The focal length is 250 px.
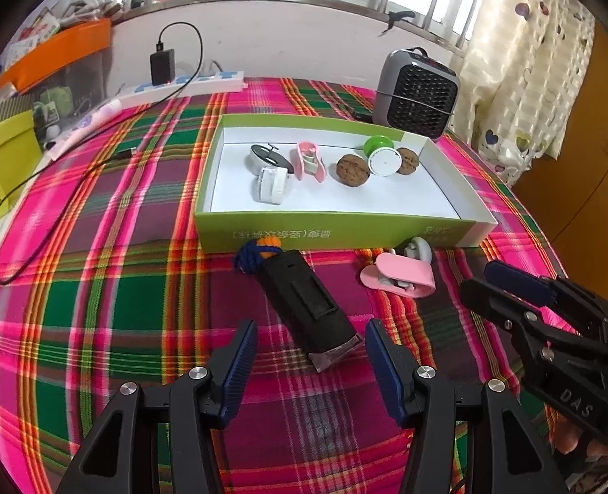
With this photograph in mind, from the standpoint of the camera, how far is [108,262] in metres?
0.14

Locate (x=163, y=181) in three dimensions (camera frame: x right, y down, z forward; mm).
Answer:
(-125, -60, 191)

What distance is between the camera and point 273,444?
0.299 ft

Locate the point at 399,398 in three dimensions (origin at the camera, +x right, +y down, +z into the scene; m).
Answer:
(0.030, 0.048, 0.064)

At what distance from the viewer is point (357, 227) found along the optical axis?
0.15 meters

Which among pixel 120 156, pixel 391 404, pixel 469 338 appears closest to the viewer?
pixel 391 404

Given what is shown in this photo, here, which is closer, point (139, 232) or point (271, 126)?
point (139, 232)

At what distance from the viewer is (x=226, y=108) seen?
29.8cm

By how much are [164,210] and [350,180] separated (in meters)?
0.16

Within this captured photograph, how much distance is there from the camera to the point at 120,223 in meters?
0.16

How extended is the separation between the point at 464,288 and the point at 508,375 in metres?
0.10

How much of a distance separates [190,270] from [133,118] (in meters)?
0.32

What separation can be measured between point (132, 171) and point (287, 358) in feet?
0.74

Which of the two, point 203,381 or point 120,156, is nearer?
point 203,381

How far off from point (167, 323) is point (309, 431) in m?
0.10

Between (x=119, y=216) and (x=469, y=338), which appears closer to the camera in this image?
(x=469, y=338)

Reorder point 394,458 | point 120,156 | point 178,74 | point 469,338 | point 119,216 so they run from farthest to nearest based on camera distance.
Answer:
point 178,74 > point 120,156 > point 119,216 > point 469,338 > point 394,458

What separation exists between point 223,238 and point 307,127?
160mm

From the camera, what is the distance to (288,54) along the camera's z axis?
458 mm

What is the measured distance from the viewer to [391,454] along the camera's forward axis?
9.1 cm

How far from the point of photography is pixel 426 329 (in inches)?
5.57

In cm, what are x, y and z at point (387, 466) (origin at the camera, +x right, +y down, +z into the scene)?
(4.3, 11.4, 8.6)

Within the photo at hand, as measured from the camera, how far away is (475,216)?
19.9cm
